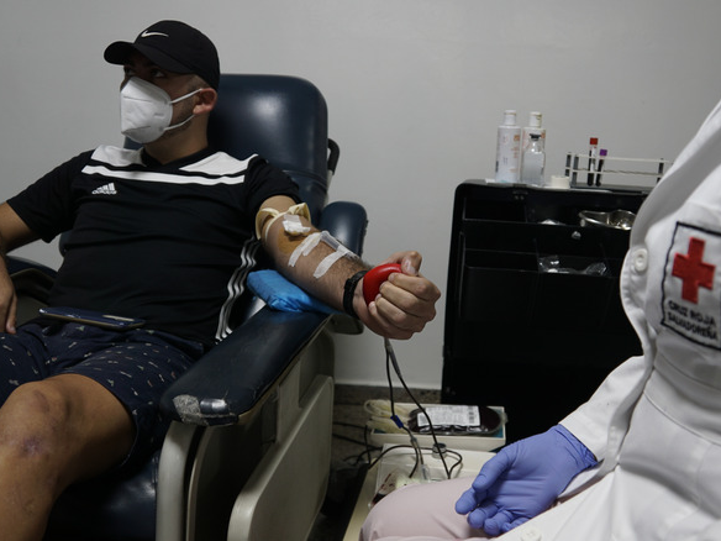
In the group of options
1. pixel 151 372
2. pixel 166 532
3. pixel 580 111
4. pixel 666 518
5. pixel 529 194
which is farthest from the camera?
pixel 580 111

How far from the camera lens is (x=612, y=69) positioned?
2.02 m

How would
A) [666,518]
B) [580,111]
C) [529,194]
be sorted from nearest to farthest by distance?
1. [666,518]
2. [529,194]
3. [580,111]

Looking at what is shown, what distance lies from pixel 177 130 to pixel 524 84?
44.4 inches

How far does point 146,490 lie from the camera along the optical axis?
106cm

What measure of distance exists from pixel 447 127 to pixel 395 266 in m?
1.03

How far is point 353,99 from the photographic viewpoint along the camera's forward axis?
215 centimetres

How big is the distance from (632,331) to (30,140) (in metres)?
2.13

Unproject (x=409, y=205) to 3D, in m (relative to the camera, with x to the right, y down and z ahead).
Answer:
(0.18, -0.23, 2.21)

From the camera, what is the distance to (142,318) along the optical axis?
1.50 m

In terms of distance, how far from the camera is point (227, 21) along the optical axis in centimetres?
214

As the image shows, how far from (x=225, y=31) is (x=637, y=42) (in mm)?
1374

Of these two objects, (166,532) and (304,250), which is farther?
(304,250)

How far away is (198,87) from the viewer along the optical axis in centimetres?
166

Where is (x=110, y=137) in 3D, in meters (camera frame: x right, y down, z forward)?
(-0.89, -0.47, 2.30)

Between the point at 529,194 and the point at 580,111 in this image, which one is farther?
the point at 580,111

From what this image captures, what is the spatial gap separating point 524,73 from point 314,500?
1479 mm

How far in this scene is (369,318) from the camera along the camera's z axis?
124 centimetres

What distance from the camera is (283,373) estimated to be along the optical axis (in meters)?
1.08

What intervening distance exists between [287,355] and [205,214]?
65 cm

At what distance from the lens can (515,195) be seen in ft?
5.59

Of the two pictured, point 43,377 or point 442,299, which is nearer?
point 43,377

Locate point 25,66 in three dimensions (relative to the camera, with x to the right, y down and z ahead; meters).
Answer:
(-1.16, -0.71, 2.27)
